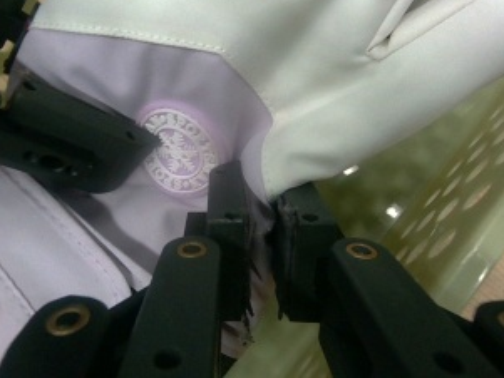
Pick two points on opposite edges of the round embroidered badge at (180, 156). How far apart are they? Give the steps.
Real size ≈ 2.1 cm
Edge pixels: (177, 112), (184, 192)
Size in pixels = √((184 − 177)² + (192 − 112)²) = 80 px
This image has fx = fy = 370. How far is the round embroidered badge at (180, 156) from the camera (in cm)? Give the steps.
Distance = focal length × real size ÷ size in pixels = 370 × 2.1 ÷ 80 = 9.7 cm
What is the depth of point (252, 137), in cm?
9.2
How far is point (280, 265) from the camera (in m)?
0.09
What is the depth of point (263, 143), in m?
0.09
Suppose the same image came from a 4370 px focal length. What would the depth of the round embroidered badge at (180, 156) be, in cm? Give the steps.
Distance = focal length × real size ÷ size in pixels = 4370 × 2.1 ÷ 80 = 114.7 cm
